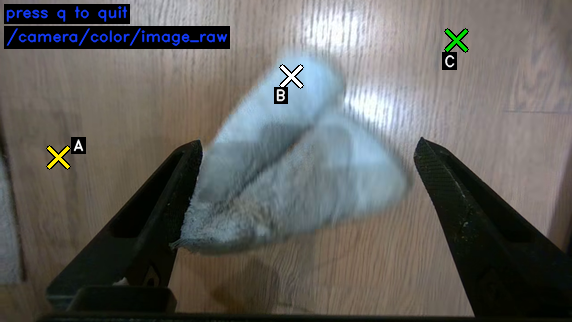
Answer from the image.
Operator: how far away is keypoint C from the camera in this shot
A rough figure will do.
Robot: Close to 40 cm.
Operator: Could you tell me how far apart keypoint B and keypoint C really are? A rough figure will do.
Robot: Approximately 24 cm.
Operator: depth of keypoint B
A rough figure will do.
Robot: The depth is 42 cm.
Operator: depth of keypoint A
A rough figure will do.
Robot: I'd estimate 48 cm.
